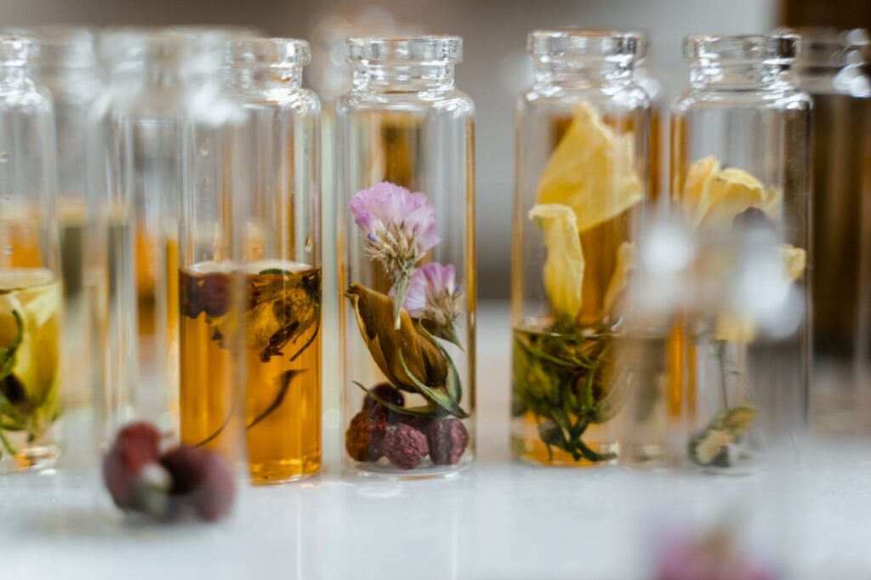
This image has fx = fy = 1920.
How far into the scene is the cluster of dried berries at 166,476, counting from the camera?
Options: 7.0 inches | 10.9 inches
10.9 inches
How much distance separates the camera from the clear glass bottle at 281,258?
Options: 11.7 inches | 17.5 inches | 26.2 inches
11.7 inches
At what distance from the camera does the pale yellow flower petal at 590,171 appear?
Options: 11.8 inches | 7.9 inches
11.8 inches
Estimate depth: pixel 461,212.
Options: 11.8 inches | 22.0 inches
11.8 inches
